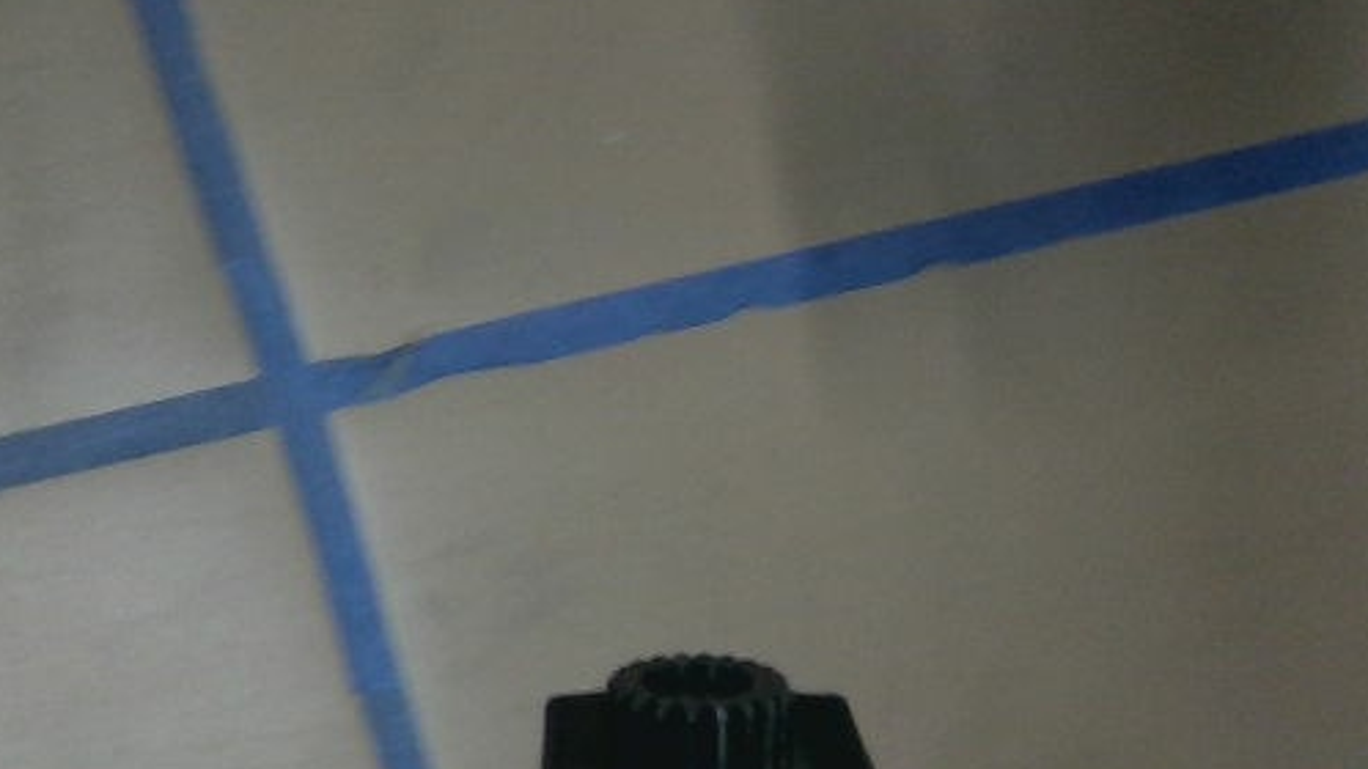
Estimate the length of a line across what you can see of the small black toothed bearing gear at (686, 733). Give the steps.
True size ≈ 2.0 cm
Edge pixels: (616, 733), (787, 733)
Size in the image = 787 − 616 = 171 px
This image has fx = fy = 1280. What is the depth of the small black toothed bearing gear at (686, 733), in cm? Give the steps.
Distance from the camera = focal length × true size ÷ size in the image = 1280 × 2.0 ÷ 171 = 15.0 cm
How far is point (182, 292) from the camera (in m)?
0.23
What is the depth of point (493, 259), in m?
0.24
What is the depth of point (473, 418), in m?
0.24
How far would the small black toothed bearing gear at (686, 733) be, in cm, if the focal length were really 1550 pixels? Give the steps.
Distance from the camera = focal length × true size ÷ size in the image = 1550 × 2.0 ÷ 171 = 18.1 cm
